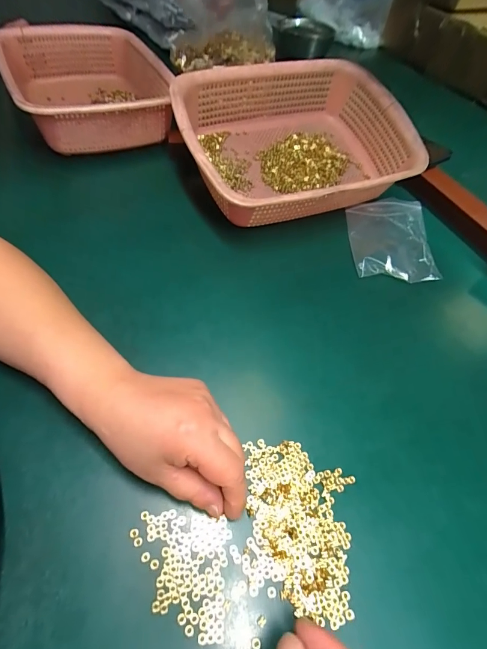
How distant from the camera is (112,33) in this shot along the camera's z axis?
0.60 metres

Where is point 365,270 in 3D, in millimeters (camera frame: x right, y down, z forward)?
(142, -63, 400)

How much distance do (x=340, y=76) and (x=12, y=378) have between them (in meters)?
0.57

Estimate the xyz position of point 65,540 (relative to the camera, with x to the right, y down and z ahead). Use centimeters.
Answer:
(-11.8, 14.4, 22.9)

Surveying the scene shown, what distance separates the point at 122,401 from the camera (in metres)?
0.24

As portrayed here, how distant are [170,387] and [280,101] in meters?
0.47

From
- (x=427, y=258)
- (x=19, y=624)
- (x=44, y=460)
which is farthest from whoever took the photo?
(x=427, y=258)

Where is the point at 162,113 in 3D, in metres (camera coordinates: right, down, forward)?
(-0.115, -0.301, 0.489)

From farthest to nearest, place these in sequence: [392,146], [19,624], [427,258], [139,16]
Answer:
[139,16] → [392,146] → [427,258] → [19,624]

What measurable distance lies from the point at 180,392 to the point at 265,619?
0.491ft

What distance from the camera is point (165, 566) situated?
22.4 centimetres

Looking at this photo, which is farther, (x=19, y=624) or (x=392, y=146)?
(x=392, y=146)

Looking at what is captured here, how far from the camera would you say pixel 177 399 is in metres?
0.24

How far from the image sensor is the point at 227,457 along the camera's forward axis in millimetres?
222

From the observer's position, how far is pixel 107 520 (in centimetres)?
23.7

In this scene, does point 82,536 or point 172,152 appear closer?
point 82,536

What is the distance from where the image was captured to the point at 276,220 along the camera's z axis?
0.43 meters

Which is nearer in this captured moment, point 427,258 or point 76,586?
point 76,586

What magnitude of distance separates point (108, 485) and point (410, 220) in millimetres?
447

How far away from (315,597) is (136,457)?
0.482 feet

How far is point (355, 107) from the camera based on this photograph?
1.671 ft

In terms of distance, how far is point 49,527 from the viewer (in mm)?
233

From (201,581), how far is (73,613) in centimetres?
7.7
